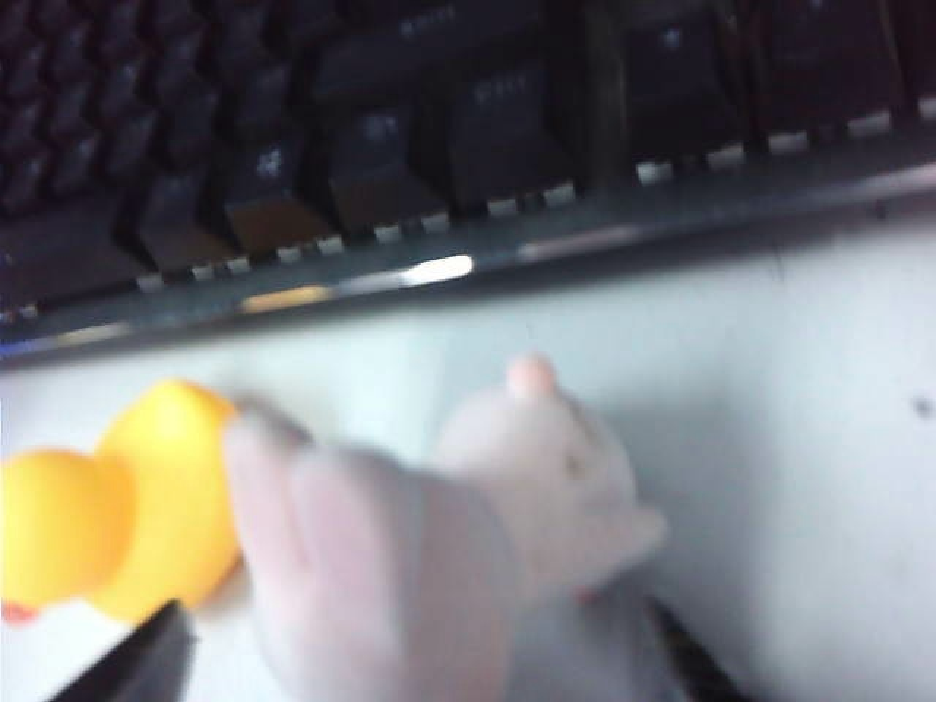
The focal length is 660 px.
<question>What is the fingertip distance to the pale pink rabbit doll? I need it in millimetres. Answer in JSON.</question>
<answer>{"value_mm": 35}</answer>
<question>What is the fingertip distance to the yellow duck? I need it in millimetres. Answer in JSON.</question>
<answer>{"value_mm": 64}</answer>
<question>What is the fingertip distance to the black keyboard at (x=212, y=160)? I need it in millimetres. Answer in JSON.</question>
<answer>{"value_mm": 96}</answer>
